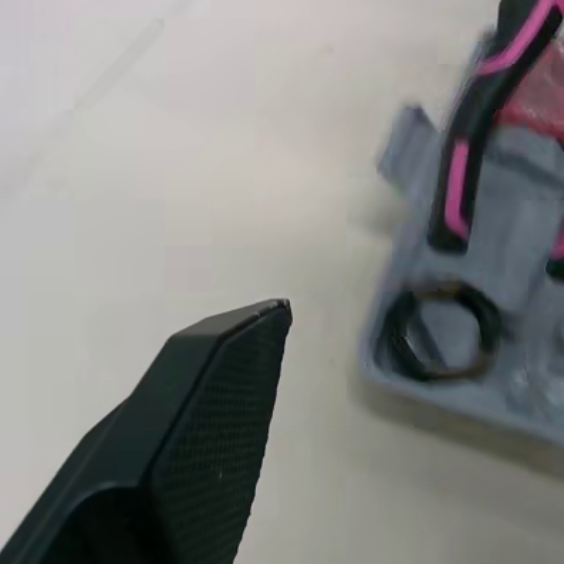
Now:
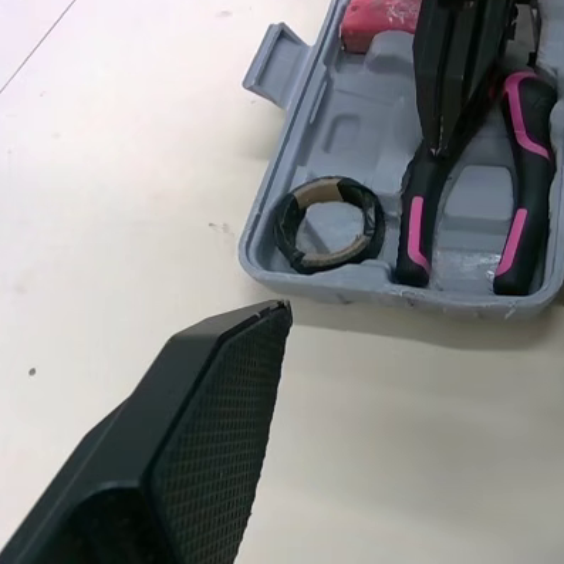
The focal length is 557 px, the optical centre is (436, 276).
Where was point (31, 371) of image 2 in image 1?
hidden
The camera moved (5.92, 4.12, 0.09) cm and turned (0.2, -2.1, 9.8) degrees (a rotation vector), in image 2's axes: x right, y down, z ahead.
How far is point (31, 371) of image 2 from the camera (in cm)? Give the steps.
Same point in image 1: hidden, so can't triangulate
Estimated depth ≈ 22.8 cm
